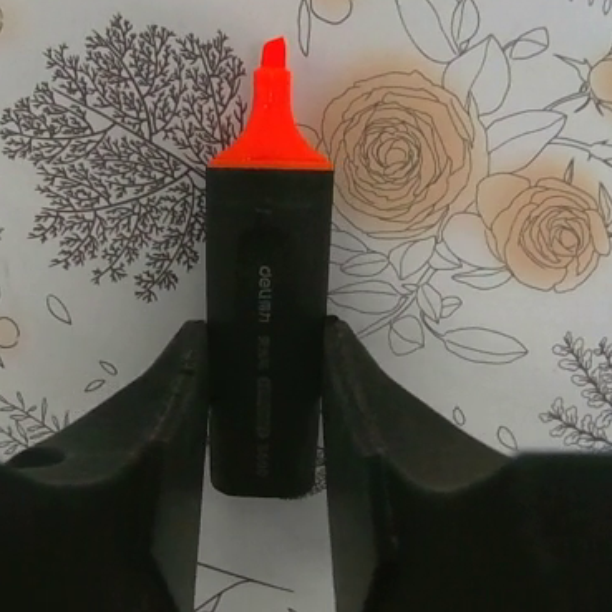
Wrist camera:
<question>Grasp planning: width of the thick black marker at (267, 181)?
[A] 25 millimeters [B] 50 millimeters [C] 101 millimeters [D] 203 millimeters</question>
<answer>A</answer>
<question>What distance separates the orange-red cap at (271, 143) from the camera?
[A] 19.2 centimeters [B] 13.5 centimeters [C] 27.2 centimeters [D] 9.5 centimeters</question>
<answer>B</answer>
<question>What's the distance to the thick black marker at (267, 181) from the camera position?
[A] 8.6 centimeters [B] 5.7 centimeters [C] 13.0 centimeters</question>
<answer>C</answer>
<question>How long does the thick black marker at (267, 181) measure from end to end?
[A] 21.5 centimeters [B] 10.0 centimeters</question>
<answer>B</answer>
